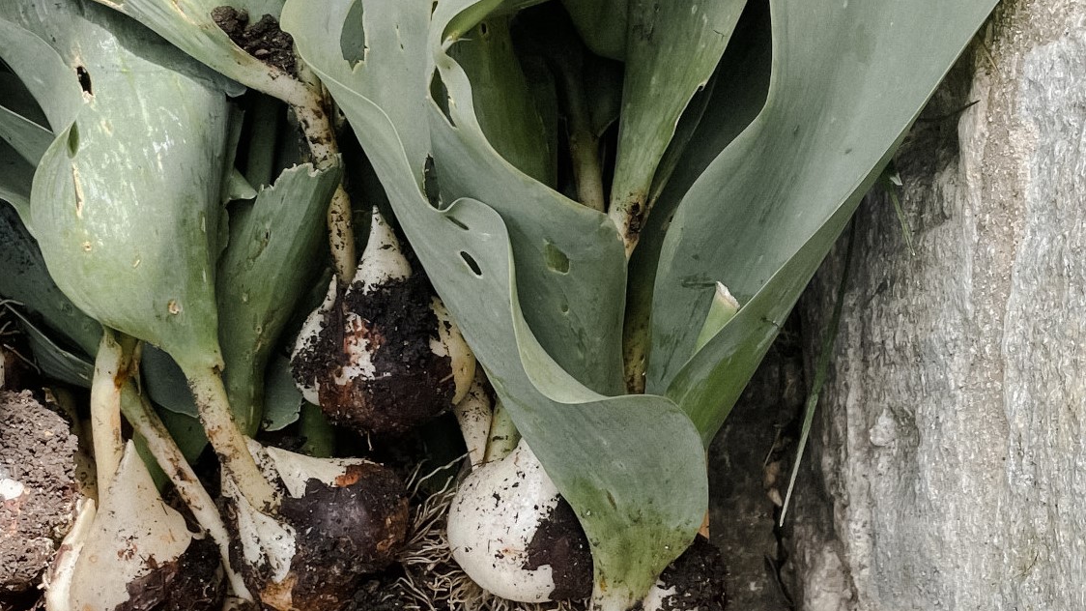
Between the split bulb husk at 383,344 and the green tulip leaf at 675,28, the distance is 9.6 centimetres.
The real width of the split bulb husk at 383,344 is roughly 4.0 centimetres.
